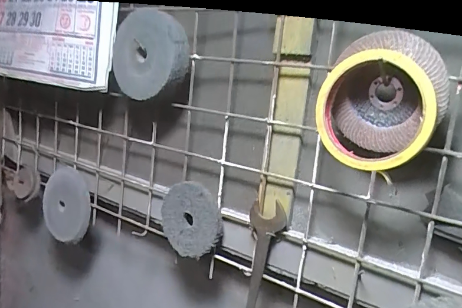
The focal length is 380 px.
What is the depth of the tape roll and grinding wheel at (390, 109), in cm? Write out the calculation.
Edges: (381, 30), (381, 170)
Physical size: about 10.9 cm
Apparent size = 170 - 30 = 140 px
Depth = focal length * physical size / apparent size = 380 * 10.9 / 140 = 29.6 cm
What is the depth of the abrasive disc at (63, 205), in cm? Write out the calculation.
Edges: (67, 166), (67, 243)
Physical size: about 11.2 cm
Apparent size = 243 - 166 = 77 px
Depth = focal length * physical size / apparent size = 380 * 11.2 / 77 = 55.3 cm
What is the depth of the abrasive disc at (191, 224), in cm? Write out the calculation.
Edges: (191, 181), (192, 258)
Physical size: about 8.8 cm
Apparent size = sqrt((192 - 191)^2 + (258 - 181)^2) = 77 px
Depth = focal length * physical size / apparent size = 380 * 8.8 / 77 = 43.4 cm
